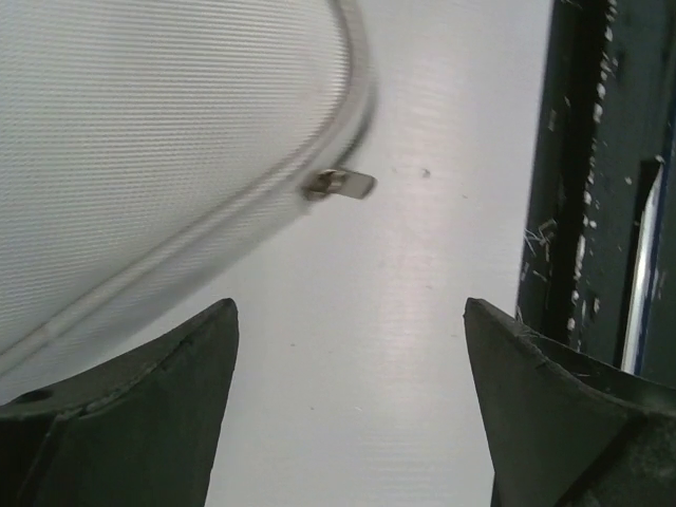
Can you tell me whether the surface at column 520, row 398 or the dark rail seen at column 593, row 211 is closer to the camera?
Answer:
surface at column 520, row 398
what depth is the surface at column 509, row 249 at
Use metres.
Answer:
0.27
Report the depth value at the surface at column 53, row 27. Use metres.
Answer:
0.20
